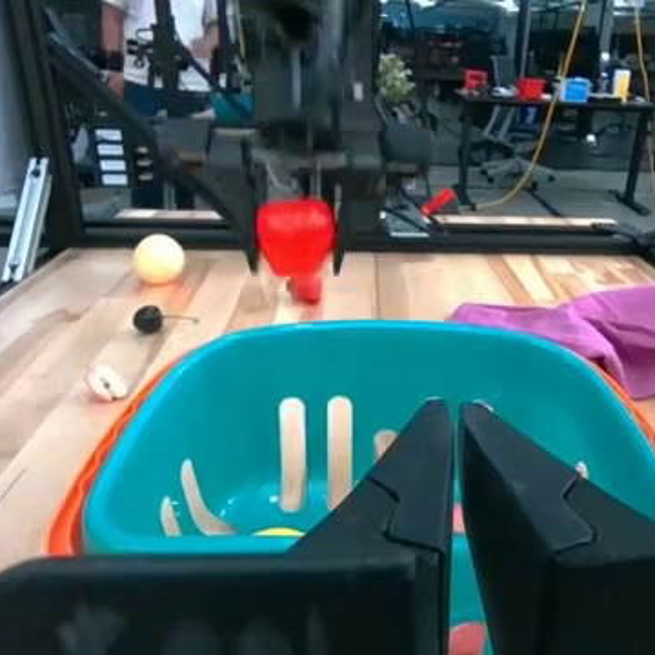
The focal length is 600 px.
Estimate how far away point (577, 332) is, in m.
0.479
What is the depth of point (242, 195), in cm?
40.3
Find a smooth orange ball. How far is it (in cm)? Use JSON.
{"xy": [157, 257], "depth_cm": 61.6}
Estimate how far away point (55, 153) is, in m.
0.674
